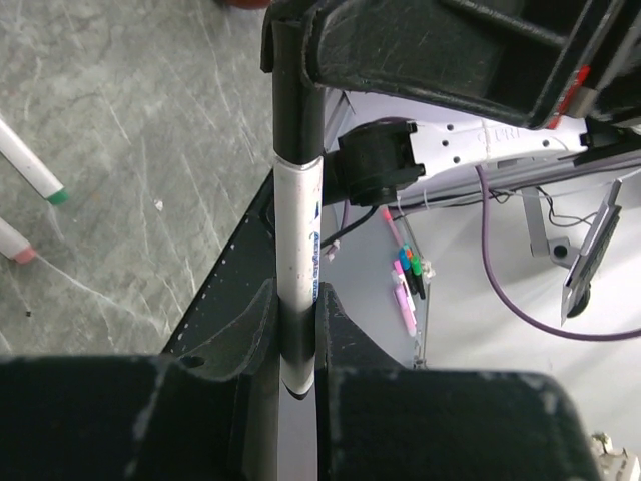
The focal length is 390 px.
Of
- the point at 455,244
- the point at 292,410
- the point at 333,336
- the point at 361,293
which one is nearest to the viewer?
the point at 333,336

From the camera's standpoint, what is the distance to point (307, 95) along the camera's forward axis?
8.6 cm

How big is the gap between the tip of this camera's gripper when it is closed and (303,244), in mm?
47

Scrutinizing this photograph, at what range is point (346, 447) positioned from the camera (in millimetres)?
31

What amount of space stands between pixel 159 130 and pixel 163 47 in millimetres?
84

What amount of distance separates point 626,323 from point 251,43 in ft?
3.834

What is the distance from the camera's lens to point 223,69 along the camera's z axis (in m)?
0.419

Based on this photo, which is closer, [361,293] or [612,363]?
[361,293]

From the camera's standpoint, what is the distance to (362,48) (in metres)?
0.084

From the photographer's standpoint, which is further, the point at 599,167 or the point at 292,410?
the point at 599,167

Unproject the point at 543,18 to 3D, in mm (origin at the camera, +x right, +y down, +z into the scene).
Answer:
(61, -61, 106)

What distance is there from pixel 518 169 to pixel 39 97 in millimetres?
718

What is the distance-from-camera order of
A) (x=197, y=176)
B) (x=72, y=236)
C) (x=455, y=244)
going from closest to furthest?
(x=72, y=236) → (x=197, y=176) → (x=455, y=244)

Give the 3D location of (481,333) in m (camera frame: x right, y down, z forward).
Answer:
(0.498, 0.277, 1.199)

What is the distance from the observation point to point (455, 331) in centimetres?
121.0

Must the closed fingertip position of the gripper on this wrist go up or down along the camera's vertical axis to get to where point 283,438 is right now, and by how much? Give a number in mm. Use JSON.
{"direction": "down", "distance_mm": 176}

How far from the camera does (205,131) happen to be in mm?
377

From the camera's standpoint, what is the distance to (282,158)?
0.095 meters

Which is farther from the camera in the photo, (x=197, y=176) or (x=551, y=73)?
(x=197, y=176)

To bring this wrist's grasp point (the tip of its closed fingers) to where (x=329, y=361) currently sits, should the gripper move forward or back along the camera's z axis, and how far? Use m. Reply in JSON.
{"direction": "back", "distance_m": 0.072}

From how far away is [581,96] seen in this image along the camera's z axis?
0.116 metres

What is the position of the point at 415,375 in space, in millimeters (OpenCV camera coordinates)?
(8, 12, 34)

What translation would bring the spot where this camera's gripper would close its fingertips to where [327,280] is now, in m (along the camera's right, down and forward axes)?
(0.016, 0.032, 0.377)

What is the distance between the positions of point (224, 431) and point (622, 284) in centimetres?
119.5

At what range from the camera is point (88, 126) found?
27.2 centimetres

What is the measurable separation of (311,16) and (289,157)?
0.098ft

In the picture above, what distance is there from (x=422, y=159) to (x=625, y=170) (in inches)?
17.34
